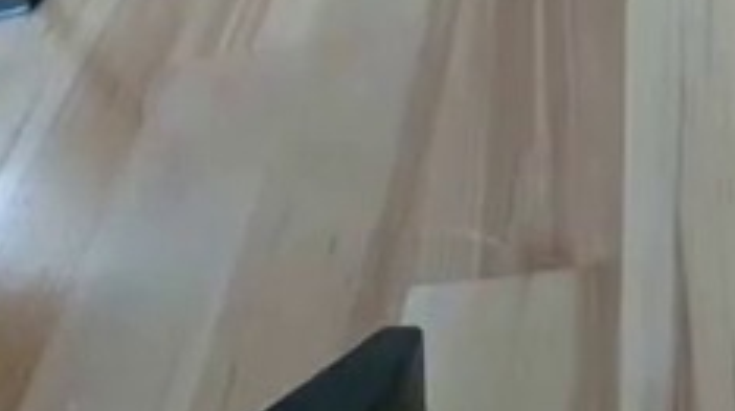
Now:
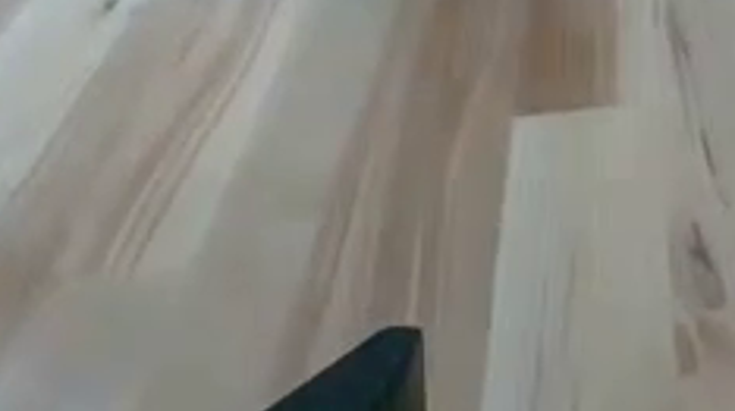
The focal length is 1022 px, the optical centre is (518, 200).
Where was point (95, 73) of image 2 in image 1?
out of view
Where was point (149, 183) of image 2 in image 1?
out of view
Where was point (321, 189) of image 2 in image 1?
out of view
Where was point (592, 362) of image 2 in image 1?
out of view
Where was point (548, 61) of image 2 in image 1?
out of view
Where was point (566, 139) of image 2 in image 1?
out of view
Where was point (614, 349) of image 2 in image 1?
out of view
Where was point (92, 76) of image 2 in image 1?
out of view
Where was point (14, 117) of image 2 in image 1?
out of view
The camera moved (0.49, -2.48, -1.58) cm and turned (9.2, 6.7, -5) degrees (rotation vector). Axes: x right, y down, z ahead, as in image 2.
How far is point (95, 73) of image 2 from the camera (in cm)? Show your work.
In image 1: out of view, so can't triangulate
Depth by eye ≈ 38.3 cm
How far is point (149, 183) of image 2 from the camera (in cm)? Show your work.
In image 1: out of view, so can't triangulate
Depth by eye ≈ 32.1 cm
